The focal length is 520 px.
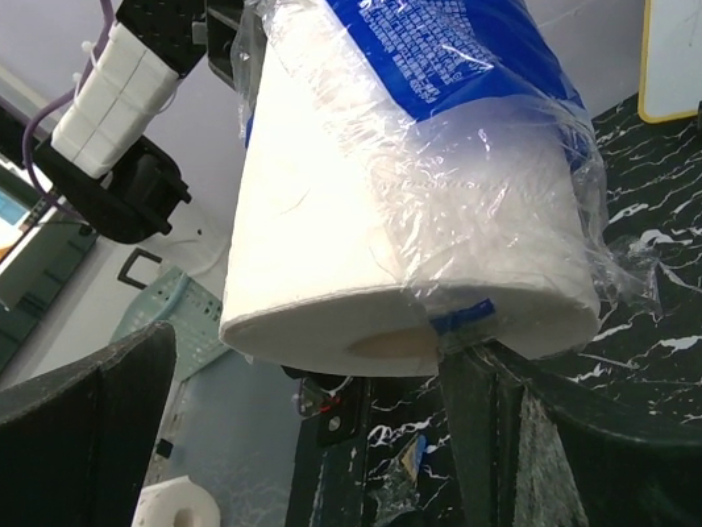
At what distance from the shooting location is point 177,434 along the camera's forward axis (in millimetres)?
989

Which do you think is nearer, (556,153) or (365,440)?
(556,153)

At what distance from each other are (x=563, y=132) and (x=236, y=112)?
2.502 ft

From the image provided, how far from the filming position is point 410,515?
509mm

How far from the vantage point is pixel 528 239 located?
10.7 centimetres

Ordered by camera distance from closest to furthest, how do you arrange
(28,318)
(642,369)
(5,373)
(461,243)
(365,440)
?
(461,243) < (642,369) < (365,440) < (5,373) < (28,318)

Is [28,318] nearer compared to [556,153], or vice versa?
[556,153]

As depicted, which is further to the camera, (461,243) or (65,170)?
(65,170)

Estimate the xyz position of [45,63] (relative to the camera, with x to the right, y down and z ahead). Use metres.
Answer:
(-0.466, -0.304, 0.772)

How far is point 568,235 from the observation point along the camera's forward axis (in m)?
0.110

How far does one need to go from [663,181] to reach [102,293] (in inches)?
95.99

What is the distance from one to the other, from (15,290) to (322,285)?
103.3 cm

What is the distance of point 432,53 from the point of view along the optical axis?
0.387 feet

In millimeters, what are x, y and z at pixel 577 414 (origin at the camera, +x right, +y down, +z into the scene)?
(35, 23, 79)

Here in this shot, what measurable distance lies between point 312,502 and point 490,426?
57.7 centimetres

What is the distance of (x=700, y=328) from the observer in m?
0.433

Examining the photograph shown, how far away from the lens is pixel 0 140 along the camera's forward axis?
884 millimetres

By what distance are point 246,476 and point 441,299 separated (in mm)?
721

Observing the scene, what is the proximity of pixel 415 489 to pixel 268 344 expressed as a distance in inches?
17.48

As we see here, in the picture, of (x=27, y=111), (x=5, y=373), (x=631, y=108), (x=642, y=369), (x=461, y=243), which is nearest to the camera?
(x=461, y=243)

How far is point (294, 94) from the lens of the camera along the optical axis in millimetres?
133

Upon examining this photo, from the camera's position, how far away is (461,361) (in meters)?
0.123

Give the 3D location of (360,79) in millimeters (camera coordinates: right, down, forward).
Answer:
(2, -43, 123)
